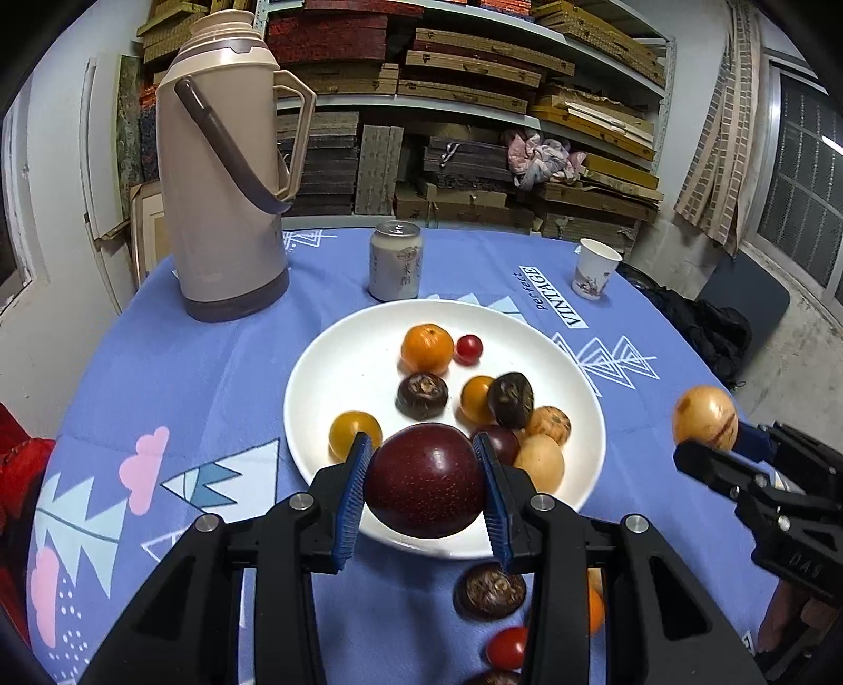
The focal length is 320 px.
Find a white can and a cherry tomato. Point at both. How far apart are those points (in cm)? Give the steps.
White can: pixel (396, 261), depth ≈ 35.5 cm
Cherry tomato: pixel (469, 349), depth ≈ 30.2 cm
Gap in the image plane ≈ 12.5 cm
Depth gap = 35.5 − 30.2 = 5.3 cm
Total distance = √(gap in the image plane² + depth gap²) = √(12.5² + 5.3²) = 13.6 cm
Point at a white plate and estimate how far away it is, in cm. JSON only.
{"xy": [337, 363], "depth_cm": 28.0}
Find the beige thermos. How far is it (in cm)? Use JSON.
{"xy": [221, 174], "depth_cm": 23.5}
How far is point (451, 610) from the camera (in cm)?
15.5
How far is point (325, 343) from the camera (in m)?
0.277
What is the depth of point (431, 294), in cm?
42.1
